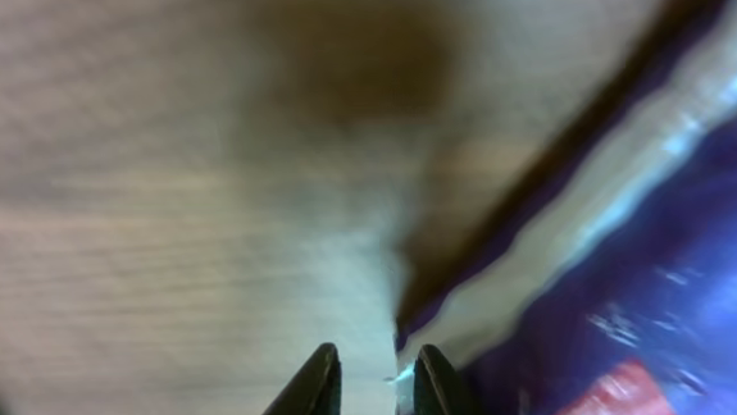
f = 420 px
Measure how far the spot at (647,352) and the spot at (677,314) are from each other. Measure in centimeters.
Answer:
roughly 1.3 cm
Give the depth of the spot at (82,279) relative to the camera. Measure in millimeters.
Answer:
roughly 129 mm
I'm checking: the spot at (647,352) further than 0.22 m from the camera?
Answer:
no
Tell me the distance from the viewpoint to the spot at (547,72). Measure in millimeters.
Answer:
roughly 97 mm
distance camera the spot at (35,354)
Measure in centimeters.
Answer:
roughly 14.4 cm
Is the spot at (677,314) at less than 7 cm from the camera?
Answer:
no
